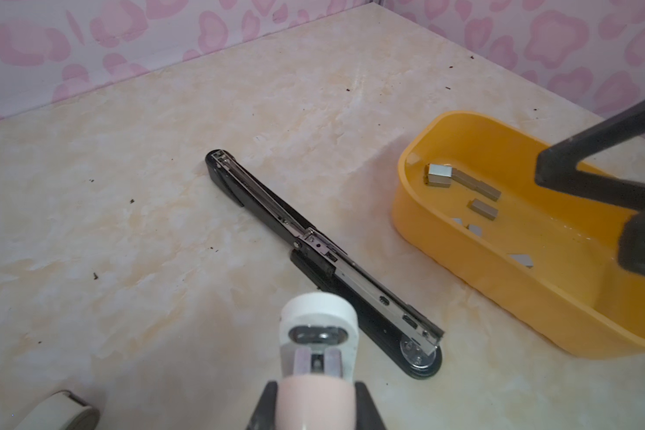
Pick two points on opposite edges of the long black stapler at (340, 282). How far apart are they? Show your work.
Physical size: about 27.9 cm
Endpoints: (209, 173), (440, 365)
Apparent size = sqrt((440 - 209)^2 + (365 - 173)^2) = 300 px
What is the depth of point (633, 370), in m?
0.246
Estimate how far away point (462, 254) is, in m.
0.249
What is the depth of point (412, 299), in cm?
26.8
